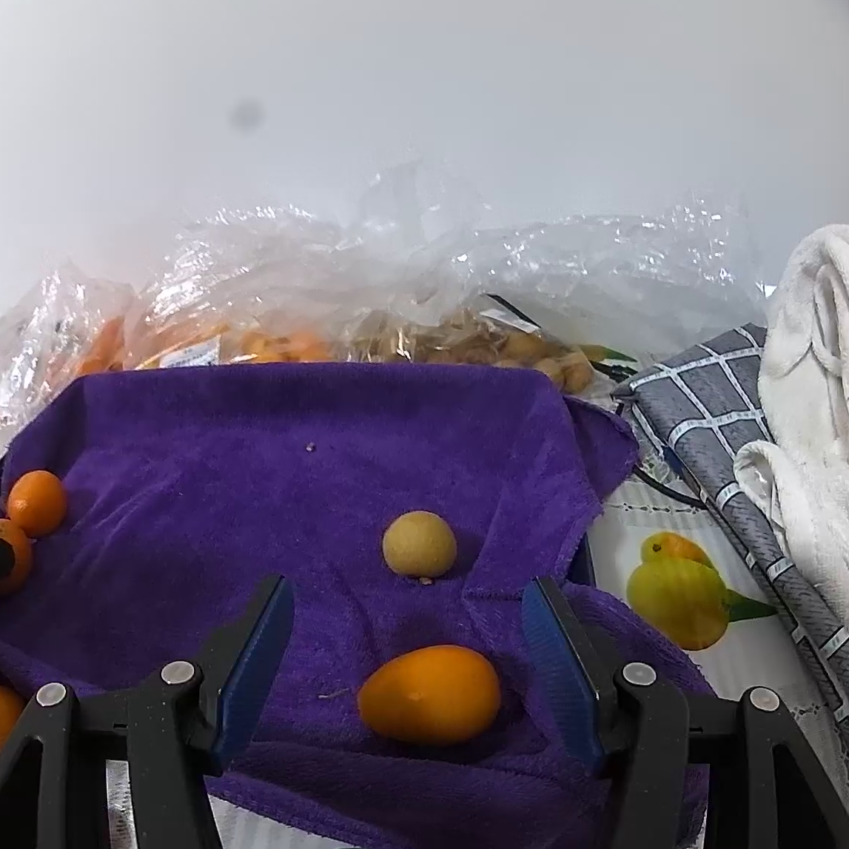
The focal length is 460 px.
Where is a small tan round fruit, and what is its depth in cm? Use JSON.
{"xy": [417, 542], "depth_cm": 16.6}
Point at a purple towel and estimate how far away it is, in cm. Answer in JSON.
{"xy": [203, 479], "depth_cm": 22.8}
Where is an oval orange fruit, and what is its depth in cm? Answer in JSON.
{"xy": [38, 495], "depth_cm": 18.7}
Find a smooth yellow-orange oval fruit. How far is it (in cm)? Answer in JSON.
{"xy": [442, 693], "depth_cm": 11.5}
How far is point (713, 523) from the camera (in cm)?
19.4
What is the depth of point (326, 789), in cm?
9.1
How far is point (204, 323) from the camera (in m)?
0.29
